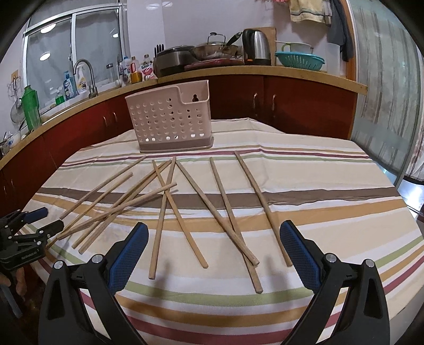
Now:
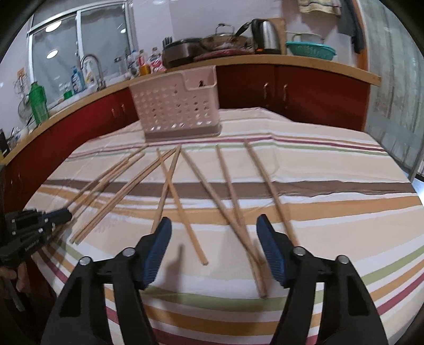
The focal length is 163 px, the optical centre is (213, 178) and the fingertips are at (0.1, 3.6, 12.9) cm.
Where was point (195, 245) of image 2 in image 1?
[196, 251]
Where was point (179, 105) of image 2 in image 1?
[173, 118]
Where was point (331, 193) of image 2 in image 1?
[316, 201]
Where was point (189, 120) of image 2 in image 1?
[183, 132]
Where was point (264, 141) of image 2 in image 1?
[254, 153]
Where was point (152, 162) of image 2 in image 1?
[148, 173]
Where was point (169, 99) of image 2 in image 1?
[164, 112]
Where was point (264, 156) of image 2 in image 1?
[254, 168]
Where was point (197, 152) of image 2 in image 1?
[192, 164]
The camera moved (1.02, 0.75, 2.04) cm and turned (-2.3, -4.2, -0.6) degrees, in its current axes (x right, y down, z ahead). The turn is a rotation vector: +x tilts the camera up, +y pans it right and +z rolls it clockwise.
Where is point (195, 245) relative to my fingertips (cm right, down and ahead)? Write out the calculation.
Same point in image 1: (196, 251)
Lens distortion: small
Without the rotation = (196, 251) rotated by (2.3, 4.2, 0.6) degrees = (207, 243)
Shift in x = 207 - 195 = 12 px
Pixels from centre = 207 - 213 = -6 px
Depth = (focal length * move right - pixels from centre * move ahead) / shift = (163 * 1.02 - (-6) * 2.04) / 12 = (166.26 - (-12.24)) / 12 = 178.5 / 12 = 14.9 cm
Right of the camera ~ -1.7 cm
Down from the camera ~ 6.4 cm
From the fingertips = (right, down, depth) - fingertips = (-1.7, 6.4, 14.9) - (0.1, 3.6, 12.9) = (-1.8, 2.8, 2.0) cm
Would the fingertips close on that exact spot? no
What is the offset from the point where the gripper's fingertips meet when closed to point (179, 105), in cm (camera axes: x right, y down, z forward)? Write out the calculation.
Same point in image 1: (173, 118)
Lens distortion: small
Without the rotation = (173, 118) rotated by (2.3, 4.2, 0.6) degrees = (186, 111)
Shift in x = 186 - 179 = 7 px, too small to triangulate
Depth ~ 30.0 cm
Right of the camera ~ -6.9 cm
Down from the camera ~ -14.8 cm
From the fingertips = (right, down, depth) - fingertips = (-6.9, -14.8, 30.0) - (0.1, 3.6, 12.9) = (-7.0, -18.4, 17.1) cm
Would the fingertips close on that exact spot? no
